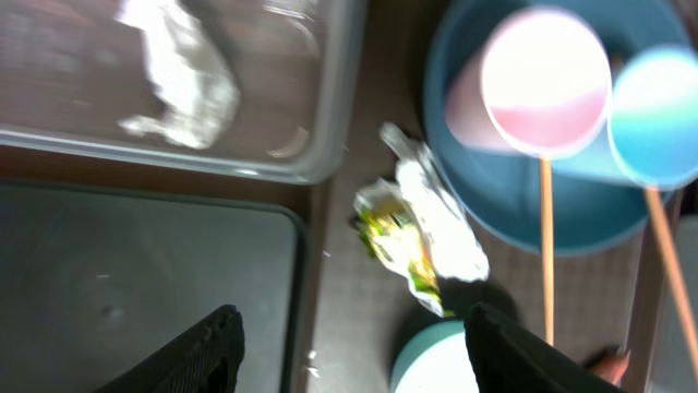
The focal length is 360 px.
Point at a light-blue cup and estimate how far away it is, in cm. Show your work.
Pixel: (640, 153)
Edge pixels: (625, 67), (625, 183)
Size in pixels = 183 − 67 = 116 px
Real size ≈ 6.7 cm
Distance = focal length × real size / size in pixels = 360 × 6.7 / 116 = 20.8 cm
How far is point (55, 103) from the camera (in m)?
0.238
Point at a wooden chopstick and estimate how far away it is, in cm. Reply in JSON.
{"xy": [660, 223], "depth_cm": 23.6}
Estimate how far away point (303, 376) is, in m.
0.269
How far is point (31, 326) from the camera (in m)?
0.244
